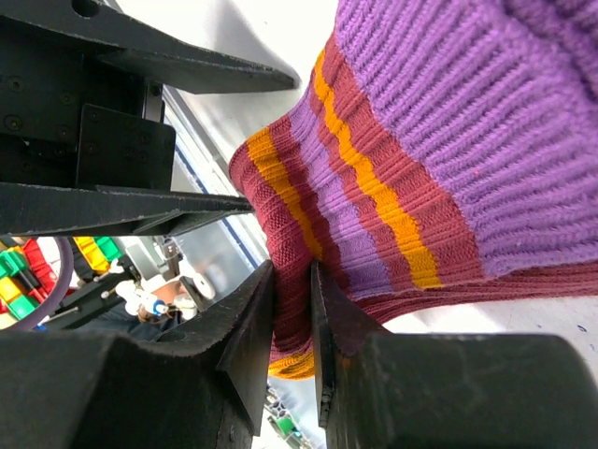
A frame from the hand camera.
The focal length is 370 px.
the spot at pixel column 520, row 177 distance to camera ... 7 centimeters.
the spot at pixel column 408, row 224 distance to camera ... 10 centimeters.
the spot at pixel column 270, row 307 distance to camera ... 13 centimeters.
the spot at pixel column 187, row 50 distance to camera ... 14 centimeters.
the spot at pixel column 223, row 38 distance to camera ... 19 centimeters.
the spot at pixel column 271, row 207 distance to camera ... 14 centimeters.
